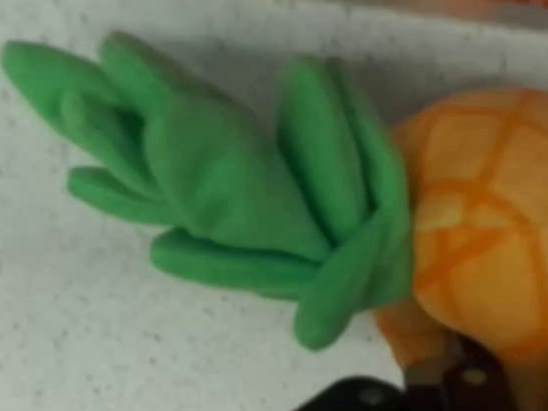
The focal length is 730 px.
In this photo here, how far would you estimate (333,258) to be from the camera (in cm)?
14.4

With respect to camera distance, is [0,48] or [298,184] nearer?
[298,184]

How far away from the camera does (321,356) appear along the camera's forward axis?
243 mm

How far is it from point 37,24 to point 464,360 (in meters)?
0.123

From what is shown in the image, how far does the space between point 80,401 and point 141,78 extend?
136 millimetres

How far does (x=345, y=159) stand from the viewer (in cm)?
14.6

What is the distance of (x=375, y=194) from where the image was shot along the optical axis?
14.7cm

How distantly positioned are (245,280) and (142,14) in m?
0.071

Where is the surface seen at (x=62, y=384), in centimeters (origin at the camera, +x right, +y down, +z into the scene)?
(-6.7, 5.8, 24.0)

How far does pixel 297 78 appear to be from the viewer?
152 mm

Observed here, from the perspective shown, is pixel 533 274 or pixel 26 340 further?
pixel 26 340

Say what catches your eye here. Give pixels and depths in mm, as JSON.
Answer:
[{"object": "green tuft", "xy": [212, 175], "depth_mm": 142}]

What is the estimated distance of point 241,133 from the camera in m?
0.144

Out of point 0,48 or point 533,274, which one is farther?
point 0,48

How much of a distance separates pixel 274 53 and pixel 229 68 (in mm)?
12

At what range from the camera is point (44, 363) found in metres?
0.235

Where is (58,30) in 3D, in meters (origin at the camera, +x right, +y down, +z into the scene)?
(-0.049, -0.040, 0.180)

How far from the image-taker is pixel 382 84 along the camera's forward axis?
19.1 cm
